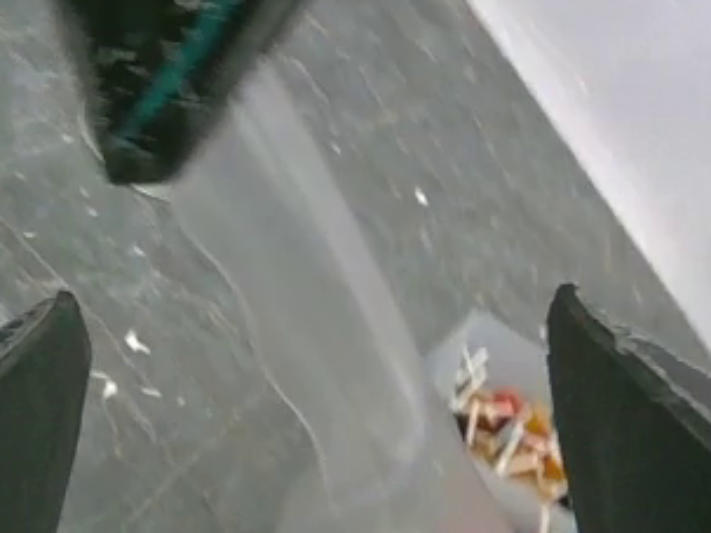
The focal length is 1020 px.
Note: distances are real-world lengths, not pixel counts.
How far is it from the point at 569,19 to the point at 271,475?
40.4cm

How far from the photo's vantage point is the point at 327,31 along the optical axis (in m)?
0.601

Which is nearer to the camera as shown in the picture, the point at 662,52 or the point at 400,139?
the point at 400,139

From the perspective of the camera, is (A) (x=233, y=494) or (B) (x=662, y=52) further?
(B) (x=662, y=52)

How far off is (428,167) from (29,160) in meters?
0.233

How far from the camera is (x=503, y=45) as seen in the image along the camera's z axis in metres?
0.697

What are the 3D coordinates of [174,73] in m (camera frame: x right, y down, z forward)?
(-0.027, -0.029, 0.150)

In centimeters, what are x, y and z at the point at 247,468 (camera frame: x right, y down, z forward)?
(-4.4, 8.1, 41.8)

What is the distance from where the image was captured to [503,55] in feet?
2.261

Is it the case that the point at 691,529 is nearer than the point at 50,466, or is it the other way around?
the point at 691,529

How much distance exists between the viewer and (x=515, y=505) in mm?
419

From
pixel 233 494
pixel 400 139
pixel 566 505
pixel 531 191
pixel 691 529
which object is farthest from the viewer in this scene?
pixel 531 191

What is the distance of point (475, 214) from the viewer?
0.581 metres

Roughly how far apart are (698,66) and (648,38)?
38 mm

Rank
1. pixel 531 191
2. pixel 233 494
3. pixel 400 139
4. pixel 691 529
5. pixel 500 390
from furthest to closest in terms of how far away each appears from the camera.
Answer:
pixel 531 191
pixel 400 139
pixel 500 390
pixel 233 494
pixel 691 529

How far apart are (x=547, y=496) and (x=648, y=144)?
30.6 cm

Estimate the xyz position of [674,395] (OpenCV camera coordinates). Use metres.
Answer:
(0.031, 0.013, 0.102)

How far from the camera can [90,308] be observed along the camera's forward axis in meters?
0.418

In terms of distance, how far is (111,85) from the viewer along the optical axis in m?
0.151

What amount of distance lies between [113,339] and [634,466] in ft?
1.101

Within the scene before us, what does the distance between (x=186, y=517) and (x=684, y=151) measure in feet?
1.330

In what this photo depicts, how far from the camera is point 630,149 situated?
0.667 m

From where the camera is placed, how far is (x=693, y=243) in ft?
2.123
